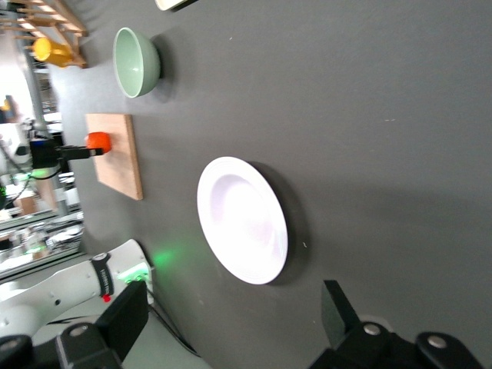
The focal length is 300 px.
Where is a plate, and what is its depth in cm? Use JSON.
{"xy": [240, 211], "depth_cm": 51.8}
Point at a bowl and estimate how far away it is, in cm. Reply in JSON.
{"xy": [128, 51], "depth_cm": 63.0}
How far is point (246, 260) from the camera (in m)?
0.516
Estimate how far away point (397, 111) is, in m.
0.308
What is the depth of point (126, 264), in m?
0.887
